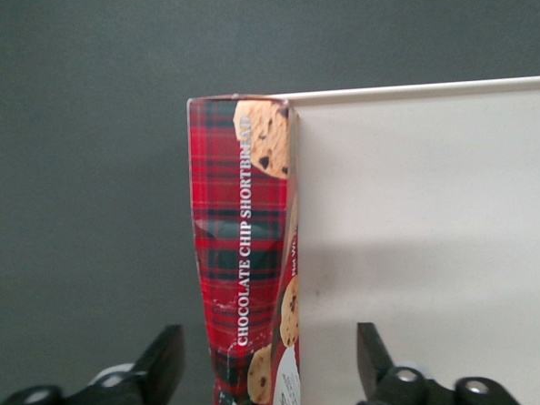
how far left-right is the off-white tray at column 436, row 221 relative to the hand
10.4 centimeters to the right
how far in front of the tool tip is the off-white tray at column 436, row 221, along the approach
about 6.7 centimeters
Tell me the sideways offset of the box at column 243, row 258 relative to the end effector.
0.6 centimeters to the left
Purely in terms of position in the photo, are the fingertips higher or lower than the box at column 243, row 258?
lower
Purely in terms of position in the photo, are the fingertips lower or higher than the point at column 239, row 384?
higher
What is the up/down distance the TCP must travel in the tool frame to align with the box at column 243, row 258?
4.4 centimeters up
